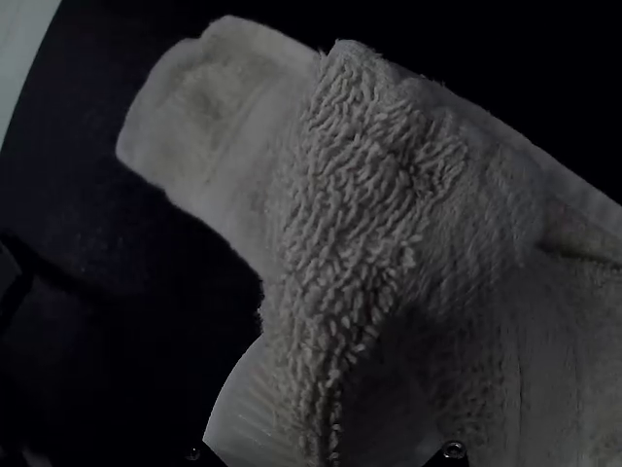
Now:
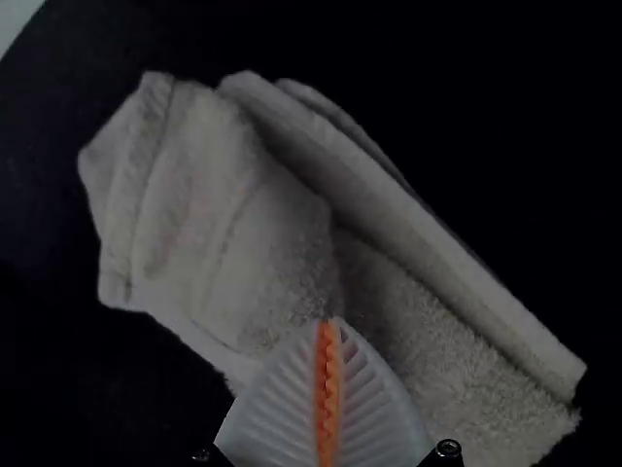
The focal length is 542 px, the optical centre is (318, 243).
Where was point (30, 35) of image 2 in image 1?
[44, 73]
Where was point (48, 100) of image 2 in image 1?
[68, 115]
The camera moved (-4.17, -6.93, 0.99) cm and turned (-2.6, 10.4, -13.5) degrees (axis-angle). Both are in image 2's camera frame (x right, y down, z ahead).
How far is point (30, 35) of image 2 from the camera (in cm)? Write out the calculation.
Same point in image 1: (44, 73)
Lens distortion: too large to triangulate
Depth by eye: about 35.1 cm
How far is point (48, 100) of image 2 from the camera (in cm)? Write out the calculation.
Same point in image 1: (68, 115)
Lens distortion: too large to triangulate
Depth by eye: about 31.9 cm
